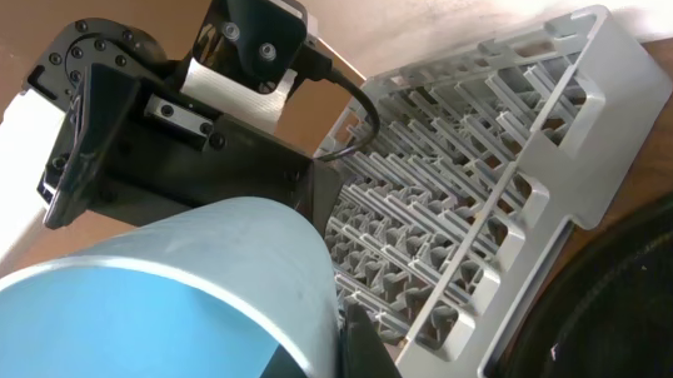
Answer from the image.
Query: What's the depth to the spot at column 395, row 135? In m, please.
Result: 0.687 m.
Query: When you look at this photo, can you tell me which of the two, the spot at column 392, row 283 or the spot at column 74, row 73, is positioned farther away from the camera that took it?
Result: The spot at column 392, row 283.
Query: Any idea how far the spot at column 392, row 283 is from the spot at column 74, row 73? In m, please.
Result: 0.401 m.
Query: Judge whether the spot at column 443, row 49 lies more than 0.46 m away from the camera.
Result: Yes.
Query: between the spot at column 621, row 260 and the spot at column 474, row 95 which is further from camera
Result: The spot at column 474, row 95.
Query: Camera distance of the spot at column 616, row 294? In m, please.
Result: 0.304 m.
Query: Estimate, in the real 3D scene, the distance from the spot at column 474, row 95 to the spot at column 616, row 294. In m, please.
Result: 0.305 m.
